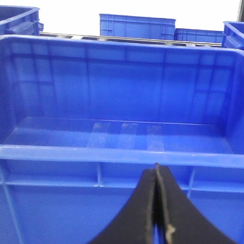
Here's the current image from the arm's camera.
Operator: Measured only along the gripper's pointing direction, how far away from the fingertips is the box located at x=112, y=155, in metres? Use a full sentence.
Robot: Looking down the gripper's axis, the fingertips are behind the box located at x=112, y=155 by 0.058 m.
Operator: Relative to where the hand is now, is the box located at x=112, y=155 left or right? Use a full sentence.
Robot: In this image, the box located at x=112, y=155 sits on the gripper's left.
